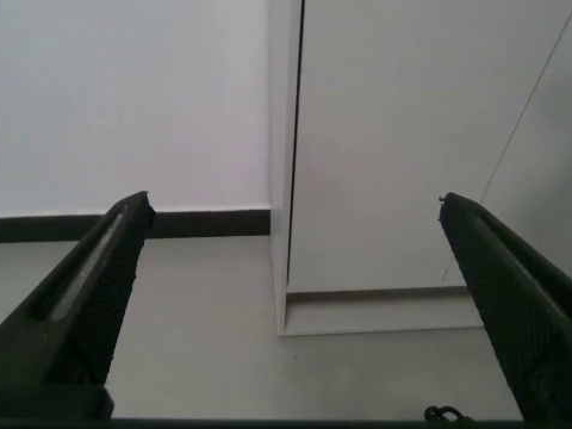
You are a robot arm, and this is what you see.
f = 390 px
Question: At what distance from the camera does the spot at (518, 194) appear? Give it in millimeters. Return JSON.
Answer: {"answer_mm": 552}

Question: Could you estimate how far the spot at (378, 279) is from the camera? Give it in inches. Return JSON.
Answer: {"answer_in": 25.6}

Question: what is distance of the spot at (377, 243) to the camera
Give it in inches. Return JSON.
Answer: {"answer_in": 23.4}

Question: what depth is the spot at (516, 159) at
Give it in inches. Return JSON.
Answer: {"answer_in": 20.2}

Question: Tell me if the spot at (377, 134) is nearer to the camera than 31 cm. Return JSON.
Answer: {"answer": false}

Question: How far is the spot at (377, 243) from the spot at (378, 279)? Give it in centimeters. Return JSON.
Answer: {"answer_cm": 8.6}

